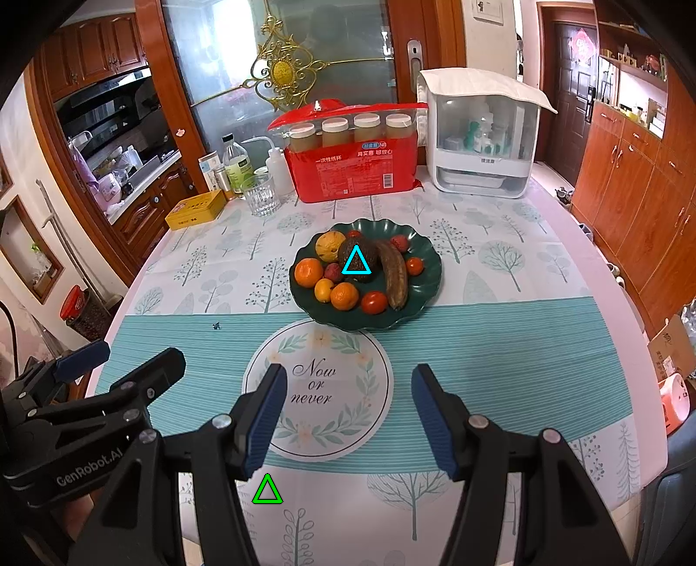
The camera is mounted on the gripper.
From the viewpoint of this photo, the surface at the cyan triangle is 38.4 cm away.
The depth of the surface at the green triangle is 24.7 cm.
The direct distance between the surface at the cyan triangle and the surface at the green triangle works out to 33.2 cm.
